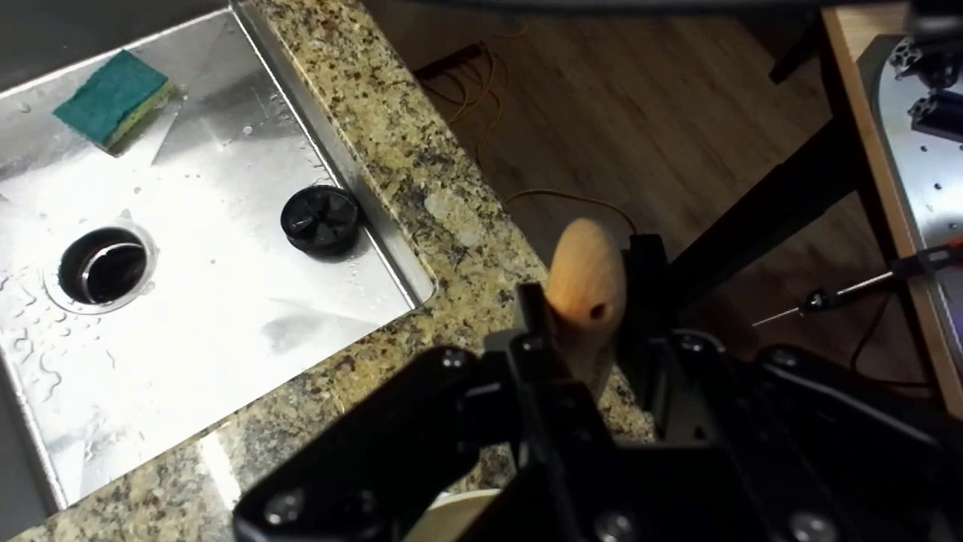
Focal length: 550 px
* **the green sponge est. width:** 0.077 m
* **the steel sink seen at (x=211, y=302) ↔ the black stopper seen at (x=320, y=220) distance:** 0.147 m
* **the black stopper span across:** 0.089 m
* **the green sponge observed depth:** 0.644 m
